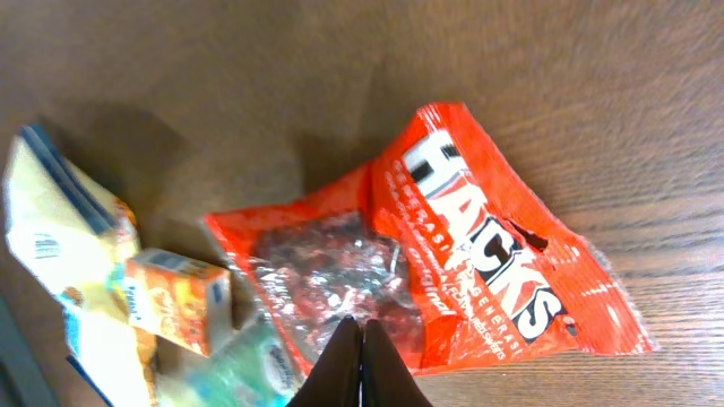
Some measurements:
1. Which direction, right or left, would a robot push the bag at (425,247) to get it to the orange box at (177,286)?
left
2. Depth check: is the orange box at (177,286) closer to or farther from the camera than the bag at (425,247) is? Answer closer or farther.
farther
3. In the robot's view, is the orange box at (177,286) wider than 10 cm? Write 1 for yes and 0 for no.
0
